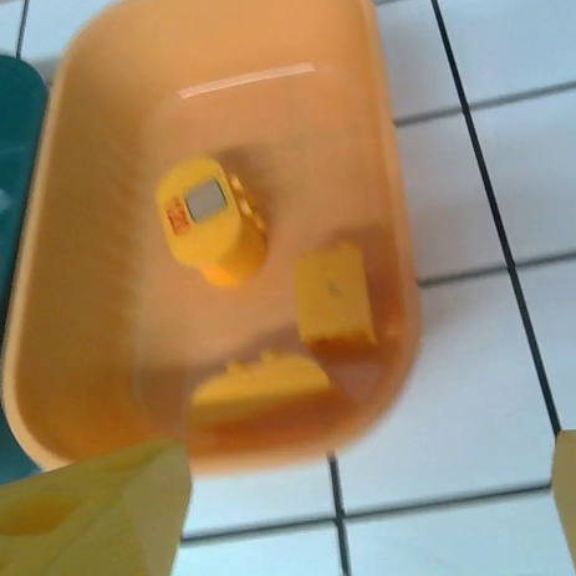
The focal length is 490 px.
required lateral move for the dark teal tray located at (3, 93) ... left
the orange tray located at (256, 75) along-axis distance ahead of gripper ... 0.256 m
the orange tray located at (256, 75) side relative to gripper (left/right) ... left
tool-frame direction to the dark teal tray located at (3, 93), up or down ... up
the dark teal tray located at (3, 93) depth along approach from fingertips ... 0.226 m
